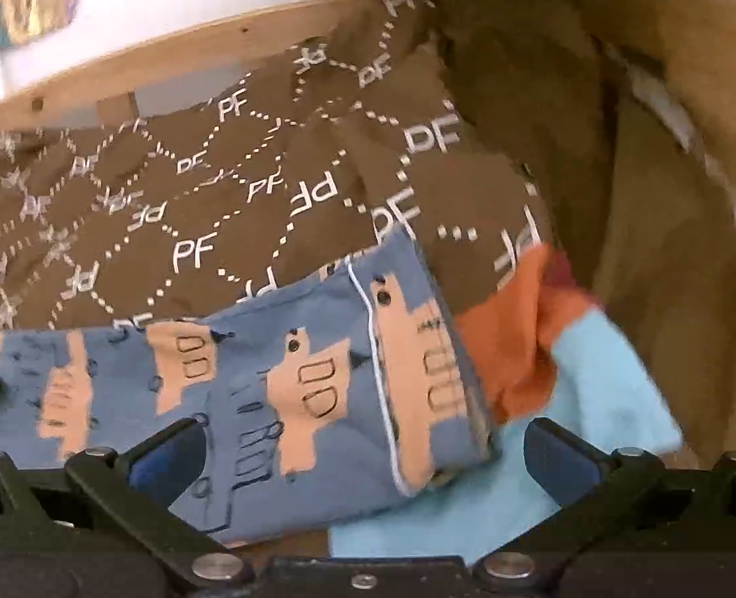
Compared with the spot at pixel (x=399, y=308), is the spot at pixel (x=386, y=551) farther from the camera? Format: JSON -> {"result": false}
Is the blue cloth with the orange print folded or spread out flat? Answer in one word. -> Folded
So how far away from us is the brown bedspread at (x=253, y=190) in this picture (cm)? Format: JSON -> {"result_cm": 35.7}
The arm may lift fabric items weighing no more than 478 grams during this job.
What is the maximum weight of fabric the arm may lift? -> The arm may lift at most 478 grams.
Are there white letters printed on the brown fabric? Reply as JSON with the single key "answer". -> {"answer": "yes"}
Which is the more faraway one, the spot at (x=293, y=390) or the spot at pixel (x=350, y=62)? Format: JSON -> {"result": "spot at pixel (x=350, y=62)"}
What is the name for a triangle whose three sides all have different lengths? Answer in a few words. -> A scalene triangle
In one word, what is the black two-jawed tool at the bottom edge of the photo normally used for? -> Gripping
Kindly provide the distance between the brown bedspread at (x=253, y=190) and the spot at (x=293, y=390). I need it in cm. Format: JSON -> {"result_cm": 18.7}
